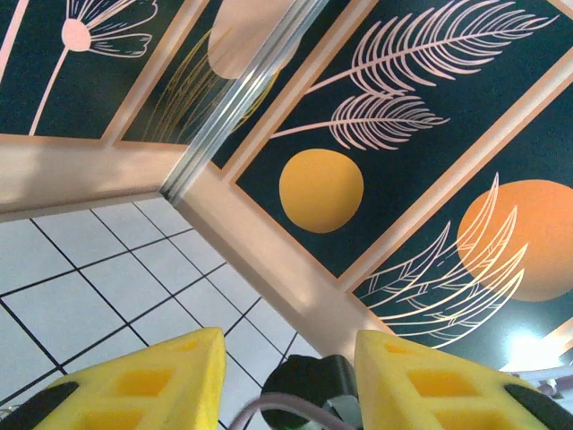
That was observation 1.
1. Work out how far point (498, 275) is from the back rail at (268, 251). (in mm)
462
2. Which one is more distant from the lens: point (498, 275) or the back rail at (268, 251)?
back rail at (268, 251)
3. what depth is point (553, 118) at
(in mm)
606
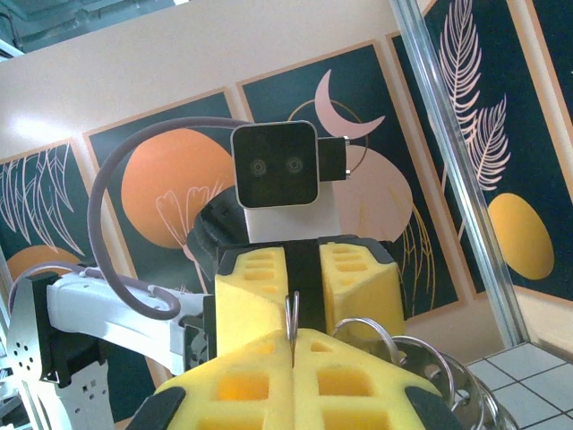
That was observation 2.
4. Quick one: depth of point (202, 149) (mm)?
770
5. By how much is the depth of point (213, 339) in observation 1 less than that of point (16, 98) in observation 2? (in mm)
665
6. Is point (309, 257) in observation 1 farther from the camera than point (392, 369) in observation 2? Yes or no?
yes
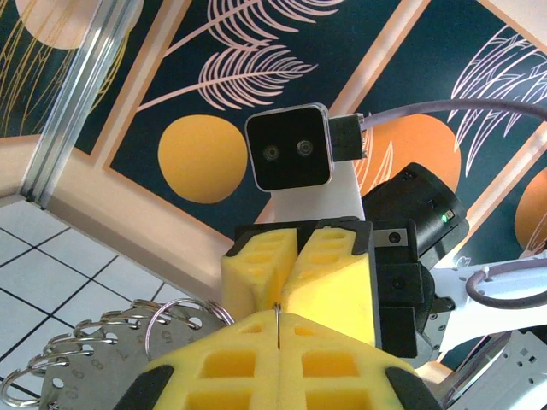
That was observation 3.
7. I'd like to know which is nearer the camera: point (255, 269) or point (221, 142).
point (255, 269)
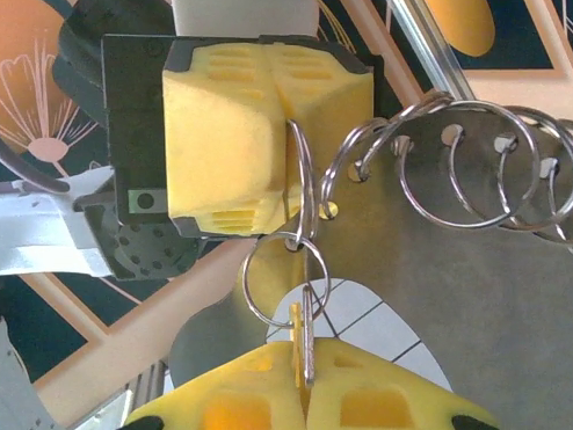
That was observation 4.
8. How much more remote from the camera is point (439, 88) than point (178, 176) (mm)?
698
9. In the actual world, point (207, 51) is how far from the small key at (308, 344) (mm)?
82
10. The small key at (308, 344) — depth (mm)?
82
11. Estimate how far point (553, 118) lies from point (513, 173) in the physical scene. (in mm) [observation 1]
109
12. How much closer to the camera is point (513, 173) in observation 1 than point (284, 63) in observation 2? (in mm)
139
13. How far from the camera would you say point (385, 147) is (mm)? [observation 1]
693
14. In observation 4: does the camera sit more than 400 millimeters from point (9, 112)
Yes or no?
yes
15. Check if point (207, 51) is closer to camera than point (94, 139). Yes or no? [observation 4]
yes
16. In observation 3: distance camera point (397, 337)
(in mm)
160
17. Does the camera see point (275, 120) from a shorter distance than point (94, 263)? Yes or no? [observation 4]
yes
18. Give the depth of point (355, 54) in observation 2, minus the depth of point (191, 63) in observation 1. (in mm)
221
